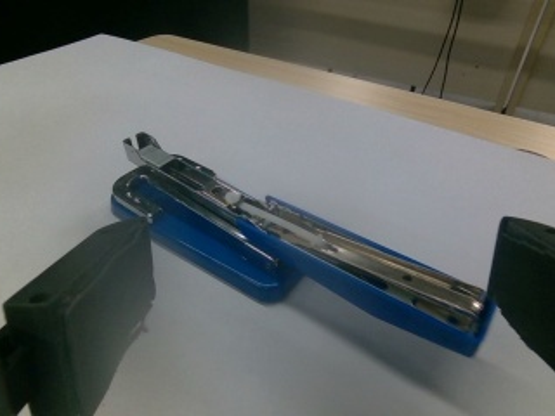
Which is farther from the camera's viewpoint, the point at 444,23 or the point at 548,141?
the point at 444,23

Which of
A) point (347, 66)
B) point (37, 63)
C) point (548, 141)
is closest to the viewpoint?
point (548, 141)

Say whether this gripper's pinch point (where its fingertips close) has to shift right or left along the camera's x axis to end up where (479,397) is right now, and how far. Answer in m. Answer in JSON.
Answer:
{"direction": "right", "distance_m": 0.068}

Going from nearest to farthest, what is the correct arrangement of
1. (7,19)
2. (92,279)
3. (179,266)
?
(92,279), (179,266), (7,19)

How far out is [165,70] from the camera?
41.6cm

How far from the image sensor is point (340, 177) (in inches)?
10.14

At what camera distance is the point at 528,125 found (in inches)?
13.59

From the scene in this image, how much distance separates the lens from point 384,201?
23.7 centimetres

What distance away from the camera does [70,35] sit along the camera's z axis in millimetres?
827

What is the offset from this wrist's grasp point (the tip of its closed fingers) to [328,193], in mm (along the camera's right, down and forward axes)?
(22, -16, 133)

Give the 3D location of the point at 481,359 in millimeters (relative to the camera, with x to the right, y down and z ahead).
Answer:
(86, 64, 156)

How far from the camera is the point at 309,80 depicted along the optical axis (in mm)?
441

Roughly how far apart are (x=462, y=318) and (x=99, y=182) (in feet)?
0.773

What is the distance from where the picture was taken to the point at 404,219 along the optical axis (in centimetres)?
22.4

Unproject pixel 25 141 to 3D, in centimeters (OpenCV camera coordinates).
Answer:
(-20.5, -5.4, 30.9)

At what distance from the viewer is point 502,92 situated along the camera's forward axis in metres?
1.240

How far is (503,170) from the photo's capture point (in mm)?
256

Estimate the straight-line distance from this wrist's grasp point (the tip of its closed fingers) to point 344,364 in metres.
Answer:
0.077

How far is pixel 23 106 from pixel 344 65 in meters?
1.290

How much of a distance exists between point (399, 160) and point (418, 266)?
0.138 m

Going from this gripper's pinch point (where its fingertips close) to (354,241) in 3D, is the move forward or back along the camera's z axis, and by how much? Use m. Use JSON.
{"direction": "forward", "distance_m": 0.052}

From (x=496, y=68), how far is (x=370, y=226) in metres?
1.278

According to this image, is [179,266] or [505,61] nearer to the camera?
[179,266]

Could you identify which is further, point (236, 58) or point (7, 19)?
point (7, 19)

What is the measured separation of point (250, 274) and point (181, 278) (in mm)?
39

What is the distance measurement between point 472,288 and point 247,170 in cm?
17.0

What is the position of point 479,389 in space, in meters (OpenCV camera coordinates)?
(0.080, 0.072, 0.147)
